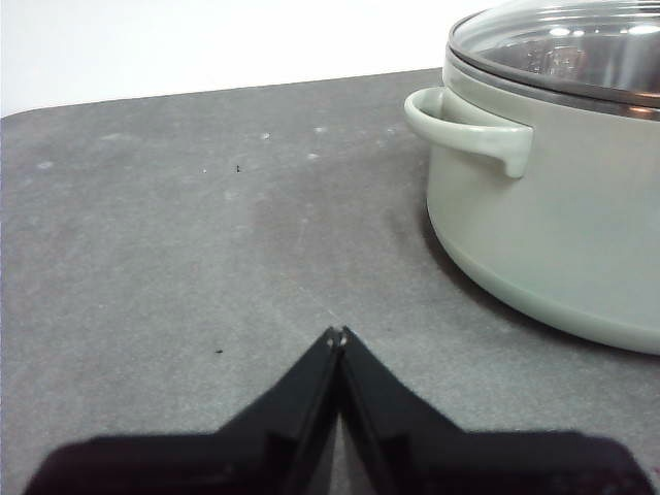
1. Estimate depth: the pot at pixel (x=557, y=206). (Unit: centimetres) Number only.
21.1
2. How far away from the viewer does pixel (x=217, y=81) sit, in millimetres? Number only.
700
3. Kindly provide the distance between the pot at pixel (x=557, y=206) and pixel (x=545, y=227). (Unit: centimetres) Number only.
1.2
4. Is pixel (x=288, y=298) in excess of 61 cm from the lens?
no
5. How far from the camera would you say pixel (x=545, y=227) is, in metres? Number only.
0.219
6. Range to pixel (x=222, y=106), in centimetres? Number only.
63.2
